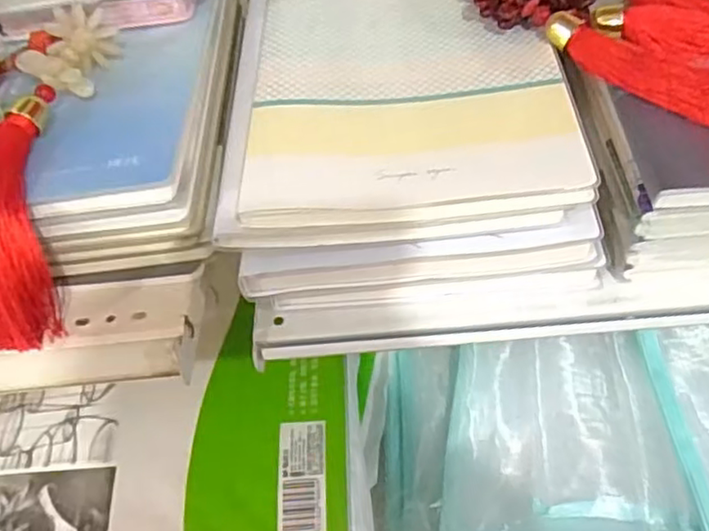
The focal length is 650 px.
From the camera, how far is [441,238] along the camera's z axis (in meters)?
0.34

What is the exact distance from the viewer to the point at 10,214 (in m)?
0.32

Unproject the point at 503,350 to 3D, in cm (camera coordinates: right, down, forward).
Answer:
(12.5, 7.1, 54.0)

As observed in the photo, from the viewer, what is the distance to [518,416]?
1.680 feet

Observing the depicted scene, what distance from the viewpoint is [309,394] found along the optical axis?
0.51 m

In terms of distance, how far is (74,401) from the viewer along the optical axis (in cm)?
52.3

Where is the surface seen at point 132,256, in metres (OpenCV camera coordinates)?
(-0.119, -0.005, 0.363)

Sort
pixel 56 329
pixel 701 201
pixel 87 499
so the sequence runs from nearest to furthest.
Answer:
1. pixel 701 201
2. pixel 56 329
3. pixel 87 499

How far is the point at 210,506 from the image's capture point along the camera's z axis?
18.55 inches

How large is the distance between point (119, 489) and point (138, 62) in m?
0.29

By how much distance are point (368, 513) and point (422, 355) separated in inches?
5.67

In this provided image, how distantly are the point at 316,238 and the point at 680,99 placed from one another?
0.21m

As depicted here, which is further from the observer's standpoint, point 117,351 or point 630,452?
point 630,452

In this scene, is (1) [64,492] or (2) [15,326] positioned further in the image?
(1) [64,492]

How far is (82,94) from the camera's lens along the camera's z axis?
37.0 cm

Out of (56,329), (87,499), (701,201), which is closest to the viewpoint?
(701,201)

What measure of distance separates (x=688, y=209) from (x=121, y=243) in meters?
0.29

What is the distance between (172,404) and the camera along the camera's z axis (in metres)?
0.51

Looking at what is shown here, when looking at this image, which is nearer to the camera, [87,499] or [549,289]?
[549,289]

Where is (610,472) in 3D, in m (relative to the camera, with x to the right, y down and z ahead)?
(0.193, 0.156, 0.482)

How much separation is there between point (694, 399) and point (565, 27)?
0.29 metres

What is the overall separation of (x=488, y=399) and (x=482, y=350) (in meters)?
0.04

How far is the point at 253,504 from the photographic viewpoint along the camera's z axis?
47.3cm
